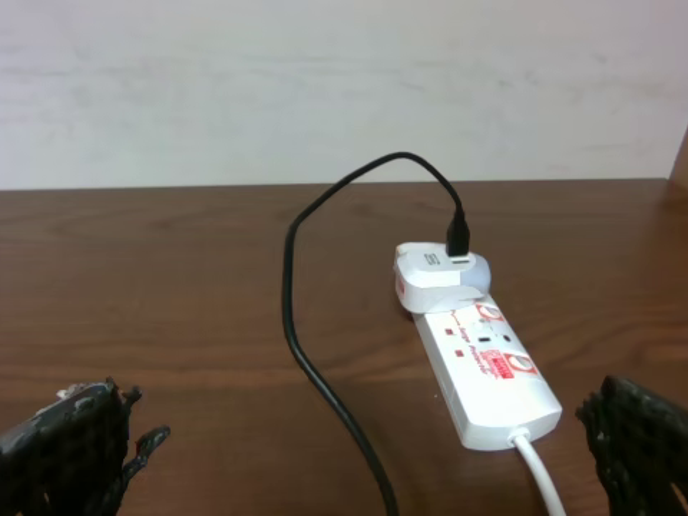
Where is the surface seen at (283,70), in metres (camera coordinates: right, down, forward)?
(-0.071, -0.218, 0.540)

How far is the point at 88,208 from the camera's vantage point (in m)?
0.541

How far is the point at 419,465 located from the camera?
0.262 m

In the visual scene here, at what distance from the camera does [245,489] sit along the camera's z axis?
25.0cm

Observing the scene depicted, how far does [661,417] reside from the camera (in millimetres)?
73

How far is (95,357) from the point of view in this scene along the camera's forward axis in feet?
1.094

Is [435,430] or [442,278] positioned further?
[442,278]

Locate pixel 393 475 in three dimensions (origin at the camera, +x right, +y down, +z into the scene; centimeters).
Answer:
(2.7, 12.0, 25.7)

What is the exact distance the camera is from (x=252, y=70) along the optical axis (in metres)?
0.537

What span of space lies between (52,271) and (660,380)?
50.8 centimetres

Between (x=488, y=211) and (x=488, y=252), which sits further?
(x=488, y=211)

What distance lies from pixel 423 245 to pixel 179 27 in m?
0.365

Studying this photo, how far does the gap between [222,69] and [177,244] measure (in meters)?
0.213

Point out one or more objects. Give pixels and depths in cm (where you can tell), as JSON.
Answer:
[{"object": "socket", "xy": [483, 357], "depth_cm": 29.7}, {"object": "charger cable", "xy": [287, 310]}]

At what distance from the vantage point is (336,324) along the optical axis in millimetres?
366

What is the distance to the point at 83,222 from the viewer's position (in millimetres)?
513

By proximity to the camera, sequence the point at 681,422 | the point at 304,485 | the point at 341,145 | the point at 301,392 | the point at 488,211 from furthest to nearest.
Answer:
the point at 341,145 > the point at 488,211 > the point at 301,392 > the point at 304,485 > the point at 681,422

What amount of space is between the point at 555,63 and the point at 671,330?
35.8 cm
